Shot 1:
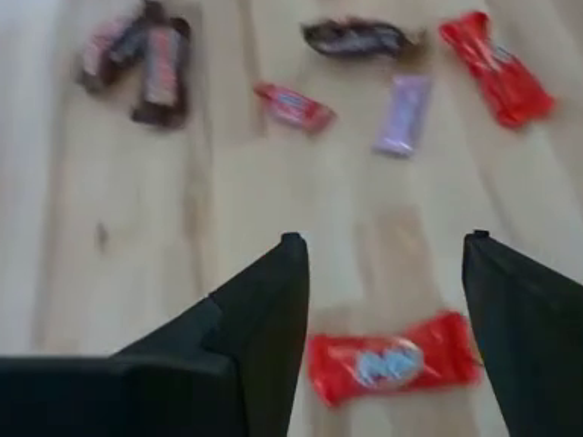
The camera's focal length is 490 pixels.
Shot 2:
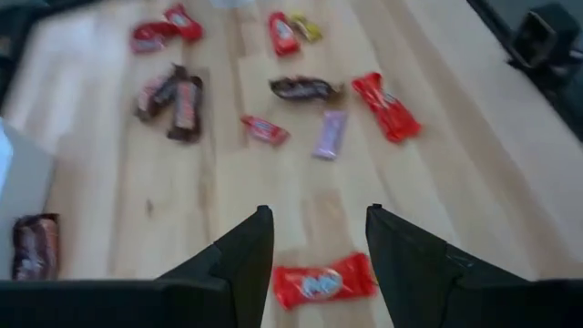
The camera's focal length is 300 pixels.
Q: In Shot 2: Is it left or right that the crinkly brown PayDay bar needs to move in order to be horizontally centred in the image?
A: right
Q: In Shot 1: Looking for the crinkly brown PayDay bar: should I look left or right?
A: left
